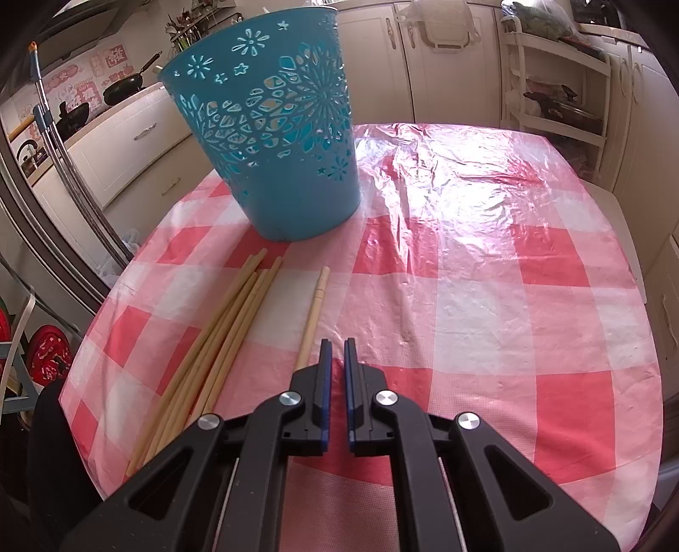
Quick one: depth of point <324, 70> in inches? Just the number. 4.4
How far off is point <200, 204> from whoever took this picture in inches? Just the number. 11.5
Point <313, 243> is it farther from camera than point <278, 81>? Yes.
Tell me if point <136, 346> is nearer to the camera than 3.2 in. No.
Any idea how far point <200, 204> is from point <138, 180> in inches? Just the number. 39.6
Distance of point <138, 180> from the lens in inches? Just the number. 33.8
